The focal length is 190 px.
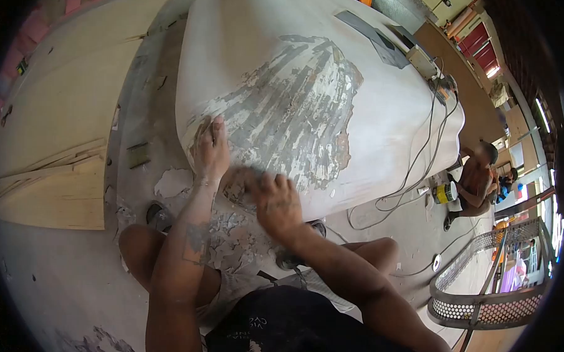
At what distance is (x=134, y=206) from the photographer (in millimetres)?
612

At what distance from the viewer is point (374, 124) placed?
478 mm

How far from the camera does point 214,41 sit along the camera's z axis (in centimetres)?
47.5

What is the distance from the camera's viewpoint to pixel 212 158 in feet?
1.093

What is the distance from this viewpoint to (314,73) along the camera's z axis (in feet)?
1.177

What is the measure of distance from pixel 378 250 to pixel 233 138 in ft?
1.644

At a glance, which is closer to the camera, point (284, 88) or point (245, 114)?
point (284, 88)

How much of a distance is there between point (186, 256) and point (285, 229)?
174 millimetres

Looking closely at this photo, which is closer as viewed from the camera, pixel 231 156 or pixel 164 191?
pixel 231 156

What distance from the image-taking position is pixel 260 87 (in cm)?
40.8

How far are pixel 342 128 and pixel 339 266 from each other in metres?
0.332

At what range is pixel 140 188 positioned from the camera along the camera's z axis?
664 millimetres

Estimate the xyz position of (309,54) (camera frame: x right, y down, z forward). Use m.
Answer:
(0.061, -0.263, 0.354)

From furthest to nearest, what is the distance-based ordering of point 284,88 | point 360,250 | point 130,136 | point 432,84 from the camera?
point 130,136, point 432,84, point 360,250, point 284,88

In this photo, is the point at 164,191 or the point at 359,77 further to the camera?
the point at 164,191

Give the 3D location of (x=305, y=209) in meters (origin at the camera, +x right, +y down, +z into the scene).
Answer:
(0.061, 0.087, 0.490)

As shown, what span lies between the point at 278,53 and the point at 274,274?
79.1 cm

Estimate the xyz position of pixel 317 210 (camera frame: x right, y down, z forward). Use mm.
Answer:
(95, 92, 504)

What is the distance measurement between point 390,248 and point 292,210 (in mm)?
357

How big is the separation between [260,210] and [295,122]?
0.218 m

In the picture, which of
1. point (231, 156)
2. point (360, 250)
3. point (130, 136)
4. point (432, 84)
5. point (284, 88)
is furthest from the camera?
point (130, 136)

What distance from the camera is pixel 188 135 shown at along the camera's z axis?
44.8 cm

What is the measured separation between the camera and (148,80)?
802 mm
